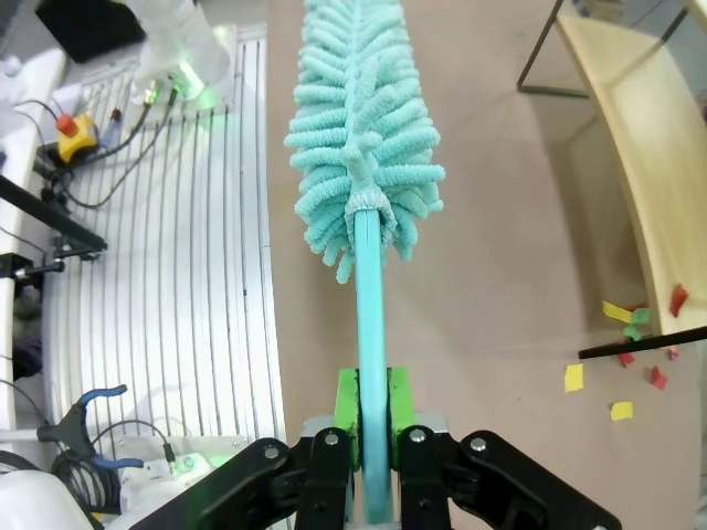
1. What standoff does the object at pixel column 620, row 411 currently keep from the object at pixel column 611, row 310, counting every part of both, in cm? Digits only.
10.6
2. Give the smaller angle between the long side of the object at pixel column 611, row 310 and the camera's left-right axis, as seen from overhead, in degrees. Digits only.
21
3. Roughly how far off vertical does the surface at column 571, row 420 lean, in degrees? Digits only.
90
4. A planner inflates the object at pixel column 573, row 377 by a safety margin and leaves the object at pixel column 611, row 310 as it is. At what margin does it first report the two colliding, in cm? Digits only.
7.7
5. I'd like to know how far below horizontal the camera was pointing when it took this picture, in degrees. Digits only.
76
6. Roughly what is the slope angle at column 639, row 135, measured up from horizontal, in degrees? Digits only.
1
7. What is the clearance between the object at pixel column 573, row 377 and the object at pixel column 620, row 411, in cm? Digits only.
5.5
